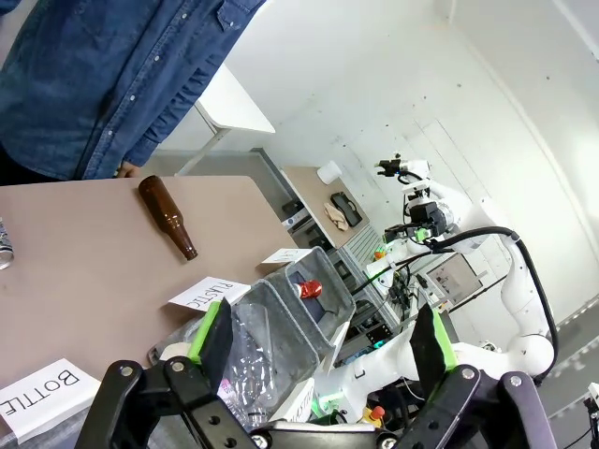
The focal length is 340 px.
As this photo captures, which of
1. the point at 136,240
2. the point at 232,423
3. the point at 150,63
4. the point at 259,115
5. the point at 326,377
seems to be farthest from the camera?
the point at 259,115

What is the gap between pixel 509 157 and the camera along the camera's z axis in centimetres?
289.7

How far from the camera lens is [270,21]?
2027 mm

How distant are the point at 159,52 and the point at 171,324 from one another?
0.480m

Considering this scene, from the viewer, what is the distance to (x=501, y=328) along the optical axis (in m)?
3.147

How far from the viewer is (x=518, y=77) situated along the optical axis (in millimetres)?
2425

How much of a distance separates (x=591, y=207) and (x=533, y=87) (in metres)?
1.384

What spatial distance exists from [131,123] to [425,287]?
2.627m

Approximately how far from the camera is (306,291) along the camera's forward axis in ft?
2.968

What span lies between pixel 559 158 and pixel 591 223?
2.619 feet

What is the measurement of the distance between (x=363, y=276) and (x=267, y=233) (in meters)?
1.113

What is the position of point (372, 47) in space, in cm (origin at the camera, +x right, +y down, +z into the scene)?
(74.4, -186.9, 308.4)

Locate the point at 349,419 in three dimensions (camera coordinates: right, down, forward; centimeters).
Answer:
(14.7, 55.8, 88.3)

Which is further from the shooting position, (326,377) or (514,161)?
(514,161)

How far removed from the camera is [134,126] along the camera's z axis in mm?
611

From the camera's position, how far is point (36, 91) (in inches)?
16.20

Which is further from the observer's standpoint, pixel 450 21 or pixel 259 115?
pixel 450 21

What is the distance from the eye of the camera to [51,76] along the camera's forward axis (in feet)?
1.345

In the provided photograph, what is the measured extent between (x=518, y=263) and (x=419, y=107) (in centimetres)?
279.9

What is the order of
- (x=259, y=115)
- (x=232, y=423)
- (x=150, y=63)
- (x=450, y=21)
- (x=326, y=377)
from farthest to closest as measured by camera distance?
1. (x=450, y=21)
2. (x=259, y=115)
3. (x=326, y=377)
4. (x=150, y=63)
5. (x=232, y=423)

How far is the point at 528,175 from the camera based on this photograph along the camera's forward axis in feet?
9.354

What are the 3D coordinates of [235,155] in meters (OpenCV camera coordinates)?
(-0.665, -0.766, 3.427)

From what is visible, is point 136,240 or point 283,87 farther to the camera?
point 283,87
